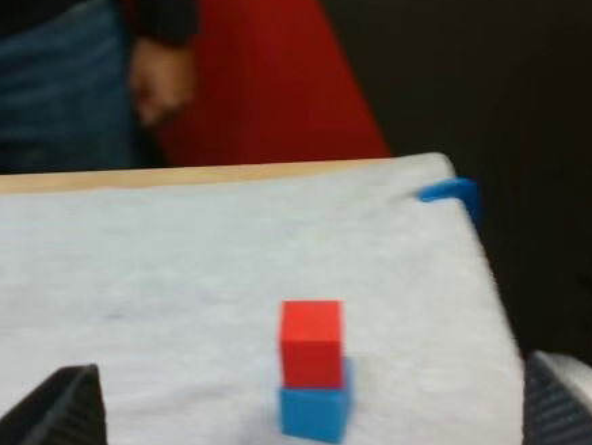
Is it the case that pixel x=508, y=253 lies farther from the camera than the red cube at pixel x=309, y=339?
Yes
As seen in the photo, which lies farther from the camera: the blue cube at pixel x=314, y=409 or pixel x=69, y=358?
Probably pixel x=69, y=358.
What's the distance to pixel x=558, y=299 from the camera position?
That's 138.5 cm.
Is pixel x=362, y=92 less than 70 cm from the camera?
No
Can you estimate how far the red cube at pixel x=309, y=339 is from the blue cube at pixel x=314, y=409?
Straight line: 5.0 cm.
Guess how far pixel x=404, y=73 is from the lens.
It's roughly 129.0 cm from the lens.
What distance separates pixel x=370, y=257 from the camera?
Close to 69.6 cm.
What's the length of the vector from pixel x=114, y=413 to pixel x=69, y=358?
roughly 6.9 cm
